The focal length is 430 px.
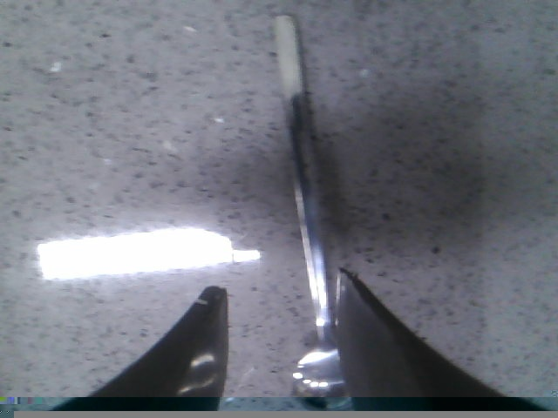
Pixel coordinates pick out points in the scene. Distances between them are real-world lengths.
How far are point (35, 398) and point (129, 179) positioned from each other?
0.11 m

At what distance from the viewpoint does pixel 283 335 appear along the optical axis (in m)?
0.20

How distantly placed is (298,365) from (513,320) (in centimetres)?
9.9

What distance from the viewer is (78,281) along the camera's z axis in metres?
0.19

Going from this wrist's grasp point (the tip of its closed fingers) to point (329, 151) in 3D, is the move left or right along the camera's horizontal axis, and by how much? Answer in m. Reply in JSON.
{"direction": "right", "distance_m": 0.020}

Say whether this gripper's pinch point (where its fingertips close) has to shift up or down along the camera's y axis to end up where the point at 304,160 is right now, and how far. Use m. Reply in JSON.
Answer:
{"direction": "up", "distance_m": 0.048}

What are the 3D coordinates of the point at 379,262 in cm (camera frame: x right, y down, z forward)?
(4.6, 2.8, 19.2)

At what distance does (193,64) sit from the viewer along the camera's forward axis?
0.589 ft

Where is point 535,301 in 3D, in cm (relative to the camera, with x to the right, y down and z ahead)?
(11.6, 4.6, 19.5)

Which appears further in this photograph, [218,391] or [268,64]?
[268,64]

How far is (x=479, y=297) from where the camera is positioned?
0.638 ft

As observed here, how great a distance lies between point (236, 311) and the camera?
0.643 feet

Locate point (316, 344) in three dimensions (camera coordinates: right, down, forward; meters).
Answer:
(0.018, 0.067, 0.198)

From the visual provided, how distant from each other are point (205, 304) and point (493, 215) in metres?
0.14

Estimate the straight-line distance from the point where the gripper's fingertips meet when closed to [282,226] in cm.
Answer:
7.6

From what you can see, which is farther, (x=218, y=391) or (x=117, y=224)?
(x=117, y=224)

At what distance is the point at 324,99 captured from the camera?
181 mm

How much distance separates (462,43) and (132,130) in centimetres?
14.2

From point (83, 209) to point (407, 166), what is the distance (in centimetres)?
14.2

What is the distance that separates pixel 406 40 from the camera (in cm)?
17.8

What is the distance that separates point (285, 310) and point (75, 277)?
95 millimetres

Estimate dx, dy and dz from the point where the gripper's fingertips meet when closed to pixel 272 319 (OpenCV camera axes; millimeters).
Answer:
(-5, 23, 80)

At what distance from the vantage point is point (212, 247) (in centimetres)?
19.1

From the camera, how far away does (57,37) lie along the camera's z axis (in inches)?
7.01

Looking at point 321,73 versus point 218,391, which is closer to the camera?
point 218,391
